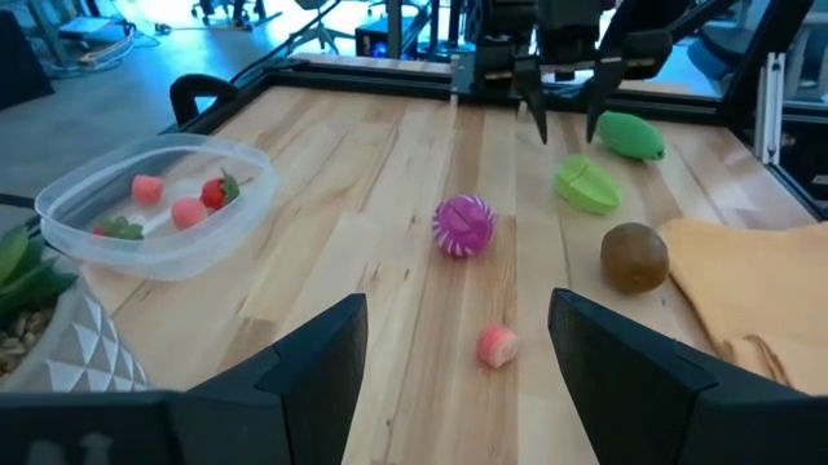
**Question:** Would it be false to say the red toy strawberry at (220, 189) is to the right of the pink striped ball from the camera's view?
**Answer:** Yes

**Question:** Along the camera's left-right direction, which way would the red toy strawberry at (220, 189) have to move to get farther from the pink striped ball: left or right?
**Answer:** Left

